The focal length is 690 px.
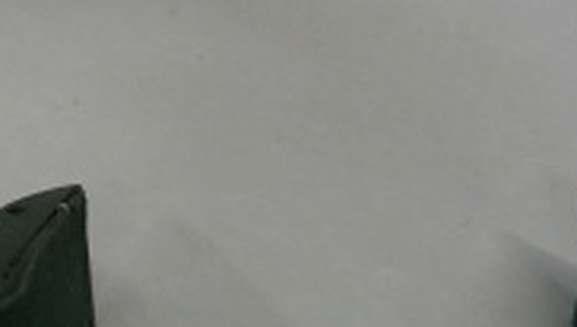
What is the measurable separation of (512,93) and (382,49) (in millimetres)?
25

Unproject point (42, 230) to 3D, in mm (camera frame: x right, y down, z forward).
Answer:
(-27, 7, 76)

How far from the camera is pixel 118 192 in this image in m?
0.116

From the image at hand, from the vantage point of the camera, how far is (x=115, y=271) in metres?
0.109

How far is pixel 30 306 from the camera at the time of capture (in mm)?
68

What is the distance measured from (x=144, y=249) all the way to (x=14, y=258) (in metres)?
0.043

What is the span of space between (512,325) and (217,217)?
4.9 centimetres

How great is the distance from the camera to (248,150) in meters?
0.120

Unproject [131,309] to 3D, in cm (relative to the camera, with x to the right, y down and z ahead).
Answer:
(-2.4, 2.3, 10.6)

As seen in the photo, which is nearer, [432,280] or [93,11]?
[432,280]

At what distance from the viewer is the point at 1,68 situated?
0.128 meters

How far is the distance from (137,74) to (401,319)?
6.4 centimetres

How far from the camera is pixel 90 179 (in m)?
0.117

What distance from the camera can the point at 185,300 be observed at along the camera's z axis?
10.7cm

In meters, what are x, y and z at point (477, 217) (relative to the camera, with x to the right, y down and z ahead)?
(0.031, 0.009, 0.114)

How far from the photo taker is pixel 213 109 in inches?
4.89

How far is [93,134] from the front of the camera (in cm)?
12.1

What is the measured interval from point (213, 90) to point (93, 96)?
0.072 ft

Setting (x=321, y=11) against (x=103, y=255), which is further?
(x=321, y=11)

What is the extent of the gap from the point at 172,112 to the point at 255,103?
0.015 meters

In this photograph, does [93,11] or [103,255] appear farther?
[93,11]
